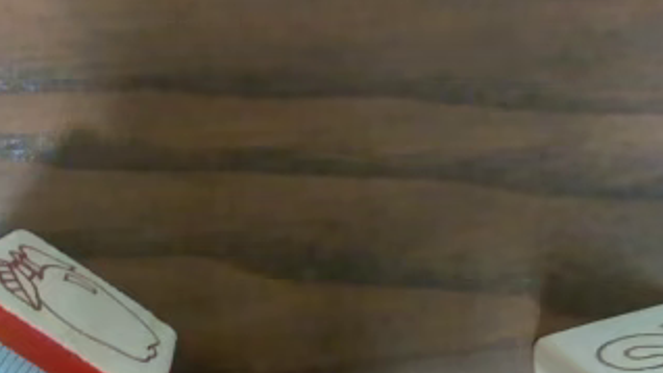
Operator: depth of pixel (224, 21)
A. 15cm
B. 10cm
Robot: B
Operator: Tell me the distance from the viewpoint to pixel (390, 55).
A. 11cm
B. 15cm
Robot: A
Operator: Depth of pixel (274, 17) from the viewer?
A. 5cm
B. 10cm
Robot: B
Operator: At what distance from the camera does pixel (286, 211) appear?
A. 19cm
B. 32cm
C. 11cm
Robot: C
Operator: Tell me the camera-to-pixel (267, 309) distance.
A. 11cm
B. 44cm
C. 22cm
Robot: A
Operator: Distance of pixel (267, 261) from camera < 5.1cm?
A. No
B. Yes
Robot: A
